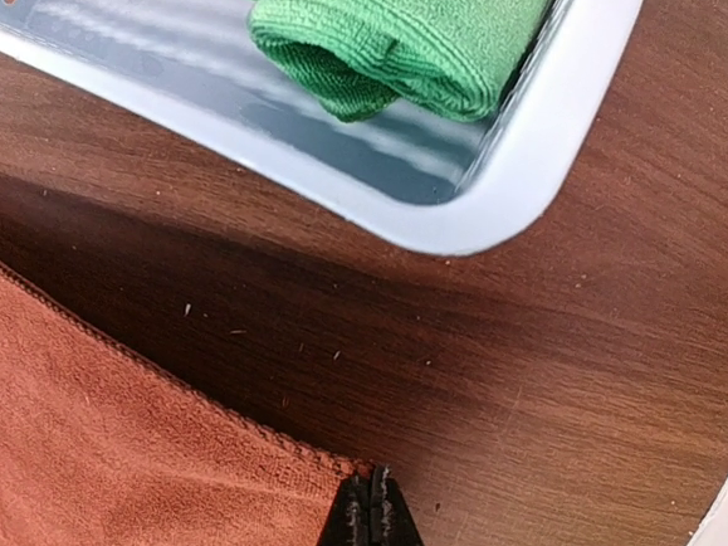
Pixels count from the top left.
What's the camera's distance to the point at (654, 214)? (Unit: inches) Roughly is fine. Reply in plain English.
Measured from the camera, the point at (654, 214) is 5 inches away.
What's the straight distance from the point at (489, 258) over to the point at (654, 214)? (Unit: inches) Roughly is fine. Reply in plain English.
The estimated distance from the point at (654, 214) to the point at (489, 258) is 3 inches.
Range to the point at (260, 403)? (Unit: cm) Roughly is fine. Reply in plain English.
The camera is separated from the point at (260, 403) by 16 centimetres.
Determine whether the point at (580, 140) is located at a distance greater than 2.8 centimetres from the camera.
yes
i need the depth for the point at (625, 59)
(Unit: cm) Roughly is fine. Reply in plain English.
The camera is separated from the point at (625, 59) by 13 centimetres.
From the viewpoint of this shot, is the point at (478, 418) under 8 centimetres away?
no
